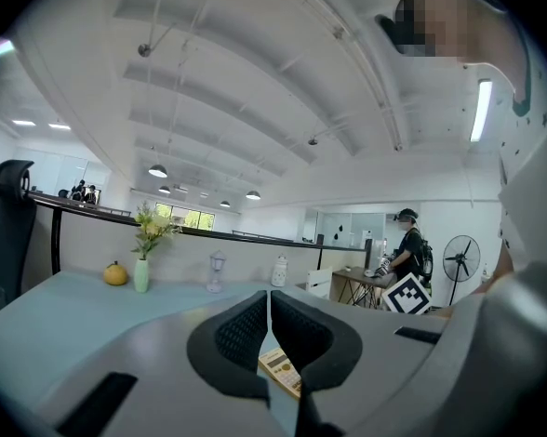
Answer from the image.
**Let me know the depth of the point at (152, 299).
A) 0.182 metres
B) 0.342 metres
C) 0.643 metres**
B

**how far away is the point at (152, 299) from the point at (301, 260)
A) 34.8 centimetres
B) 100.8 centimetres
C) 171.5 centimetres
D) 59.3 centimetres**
B

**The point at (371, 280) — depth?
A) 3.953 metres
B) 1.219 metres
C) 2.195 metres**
B

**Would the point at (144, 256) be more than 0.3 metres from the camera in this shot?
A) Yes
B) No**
A

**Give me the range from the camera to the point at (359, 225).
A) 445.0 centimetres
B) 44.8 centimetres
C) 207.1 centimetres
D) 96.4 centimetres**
A

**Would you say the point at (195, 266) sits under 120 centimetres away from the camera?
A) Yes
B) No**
A

